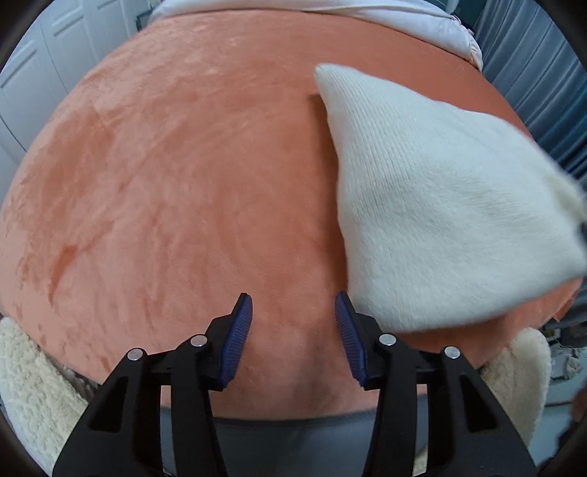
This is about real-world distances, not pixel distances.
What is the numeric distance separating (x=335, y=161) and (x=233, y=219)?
0.115 metres

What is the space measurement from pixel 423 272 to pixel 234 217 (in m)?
0.139

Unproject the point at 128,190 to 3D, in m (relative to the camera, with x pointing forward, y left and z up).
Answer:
(0.170, 0.158, 0.047)

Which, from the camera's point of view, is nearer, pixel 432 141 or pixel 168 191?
pixel 432 141

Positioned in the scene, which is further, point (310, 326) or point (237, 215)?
point (237, 215)

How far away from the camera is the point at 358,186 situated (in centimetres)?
12.6

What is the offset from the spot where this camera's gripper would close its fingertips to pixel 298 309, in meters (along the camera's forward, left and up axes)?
(0.023, -0.004, -0.014)

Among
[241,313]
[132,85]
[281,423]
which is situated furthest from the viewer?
[132,85]

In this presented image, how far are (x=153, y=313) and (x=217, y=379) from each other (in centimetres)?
11.0

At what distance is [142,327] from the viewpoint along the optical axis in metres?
0.132

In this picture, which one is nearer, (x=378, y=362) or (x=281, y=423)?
(x=378, y=362)

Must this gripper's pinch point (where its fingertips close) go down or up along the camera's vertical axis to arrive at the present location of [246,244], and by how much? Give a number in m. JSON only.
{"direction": "up", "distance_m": 0.031}

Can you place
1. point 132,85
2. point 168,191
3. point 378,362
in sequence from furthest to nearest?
point 132,85 → point 168,191 → point 378,362

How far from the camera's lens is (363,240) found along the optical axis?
0.393 feet

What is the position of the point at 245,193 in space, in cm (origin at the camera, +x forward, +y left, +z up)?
(18.4, 4.0, 3.8)

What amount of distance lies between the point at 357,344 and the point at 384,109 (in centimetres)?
16.1

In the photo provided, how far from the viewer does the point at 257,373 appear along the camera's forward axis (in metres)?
0.135

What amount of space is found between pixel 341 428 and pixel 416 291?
0.126 m

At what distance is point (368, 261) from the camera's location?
115 millimetres

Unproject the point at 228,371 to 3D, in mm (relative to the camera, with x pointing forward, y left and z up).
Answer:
(69, 23, -47)

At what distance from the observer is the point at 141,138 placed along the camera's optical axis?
7.71 inches

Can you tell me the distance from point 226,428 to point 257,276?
124mm

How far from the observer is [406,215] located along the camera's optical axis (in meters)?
0.113

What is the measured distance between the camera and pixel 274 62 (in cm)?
28.6

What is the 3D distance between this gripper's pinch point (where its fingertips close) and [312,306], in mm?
31

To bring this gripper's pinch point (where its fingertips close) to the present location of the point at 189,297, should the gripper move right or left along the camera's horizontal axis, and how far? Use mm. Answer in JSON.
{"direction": "left", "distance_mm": 74}

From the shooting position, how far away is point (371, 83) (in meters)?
0.162
